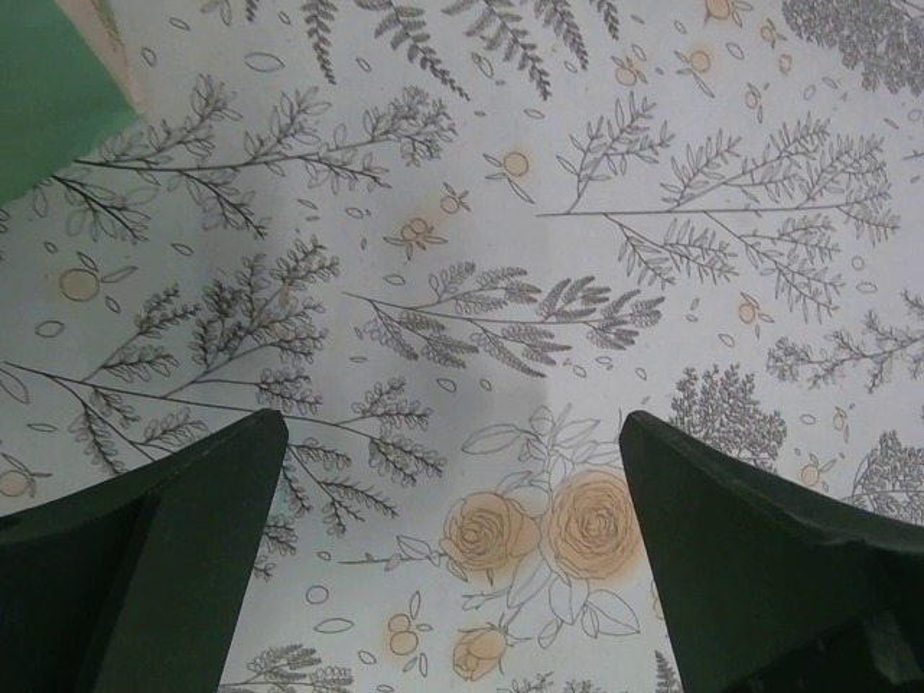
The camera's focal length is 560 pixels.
[request] how far forward along the gripper's axis is the flowery table cloth at pixel (454, 231) relative to the finger tips
[reply] Around 6.5 cm
